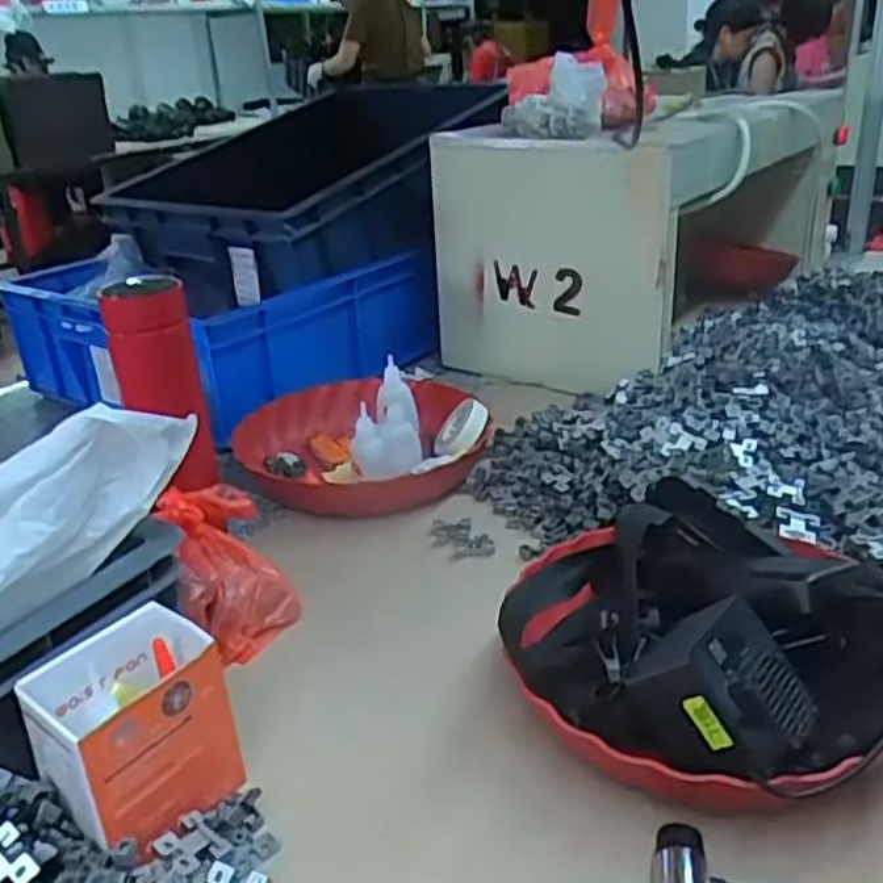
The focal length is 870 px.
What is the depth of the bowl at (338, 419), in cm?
82.2
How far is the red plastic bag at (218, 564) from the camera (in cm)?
62.2
